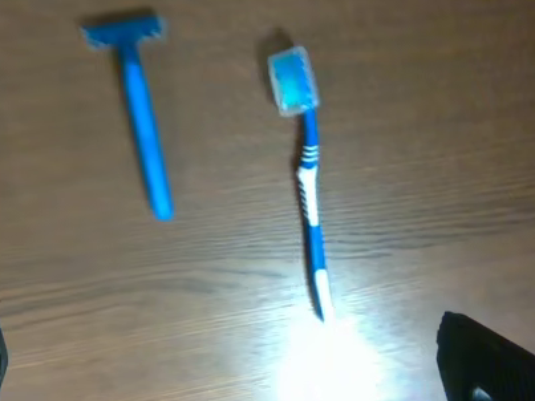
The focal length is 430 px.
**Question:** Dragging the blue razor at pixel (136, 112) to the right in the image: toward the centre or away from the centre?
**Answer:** toward the centre

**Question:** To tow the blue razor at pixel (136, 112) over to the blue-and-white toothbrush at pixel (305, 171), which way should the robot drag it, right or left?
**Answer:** right

